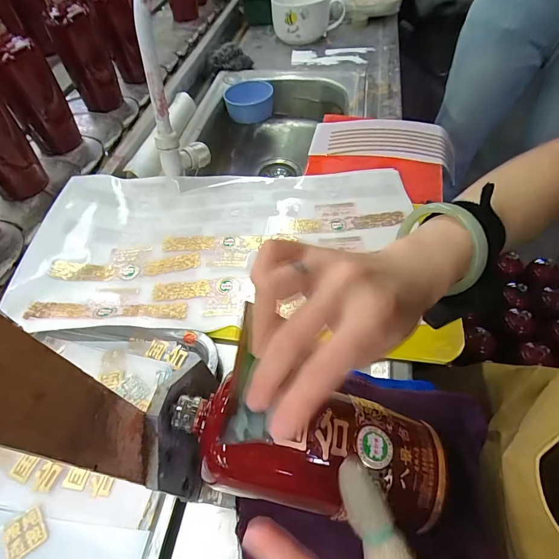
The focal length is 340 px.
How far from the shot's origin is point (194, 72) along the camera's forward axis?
0.810m

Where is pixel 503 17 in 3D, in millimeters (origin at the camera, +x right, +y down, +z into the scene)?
(424, -495, 650)

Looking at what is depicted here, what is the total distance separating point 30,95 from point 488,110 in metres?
0.943

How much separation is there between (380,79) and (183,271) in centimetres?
65.1

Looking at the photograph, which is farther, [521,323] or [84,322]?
[521,323]

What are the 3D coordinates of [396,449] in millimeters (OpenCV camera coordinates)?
(78, 113, 229)

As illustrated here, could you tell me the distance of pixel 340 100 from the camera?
794 mm

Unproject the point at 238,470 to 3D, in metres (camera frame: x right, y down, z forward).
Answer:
(-0.027, 0.126, 0.226)

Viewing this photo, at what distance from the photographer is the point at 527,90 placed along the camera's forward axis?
0.789 m

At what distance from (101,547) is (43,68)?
0.647m

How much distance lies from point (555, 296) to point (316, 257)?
3.419ft

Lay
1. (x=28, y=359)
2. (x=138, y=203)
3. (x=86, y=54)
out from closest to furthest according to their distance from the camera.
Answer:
(x=28, y=359)
(x=138, y=203)
(x=86, y=54)

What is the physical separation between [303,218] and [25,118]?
0.492m

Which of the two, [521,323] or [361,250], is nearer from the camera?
[361,250]

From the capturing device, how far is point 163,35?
0.961m

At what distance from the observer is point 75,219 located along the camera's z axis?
1.612 ft

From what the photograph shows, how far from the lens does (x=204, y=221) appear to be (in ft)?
1.684

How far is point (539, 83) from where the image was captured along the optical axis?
0.768m

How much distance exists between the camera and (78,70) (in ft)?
2.120

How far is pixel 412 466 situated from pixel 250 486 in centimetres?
10.7

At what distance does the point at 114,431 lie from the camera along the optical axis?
0.663 feet

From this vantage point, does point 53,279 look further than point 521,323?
No

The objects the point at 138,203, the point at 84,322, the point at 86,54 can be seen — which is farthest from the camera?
the point at 86,54
